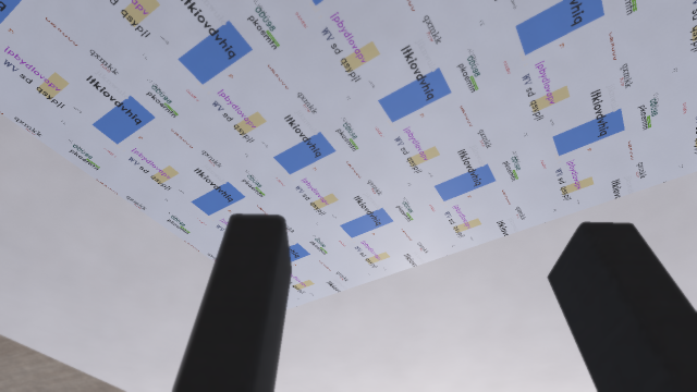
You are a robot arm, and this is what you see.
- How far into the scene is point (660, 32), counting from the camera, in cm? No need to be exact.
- Approx. 13cm.
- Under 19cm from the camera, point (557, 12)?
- Yes.
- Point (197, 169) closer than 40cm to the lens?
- Yes.
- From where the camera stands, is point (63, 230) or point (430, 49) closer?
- Point (430, 49).
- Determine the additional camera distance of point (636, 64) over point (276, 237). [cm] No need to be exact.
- Approx. 6cm.
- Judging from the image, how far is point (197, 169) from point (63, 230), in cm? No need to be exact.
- Approx. 10cm.
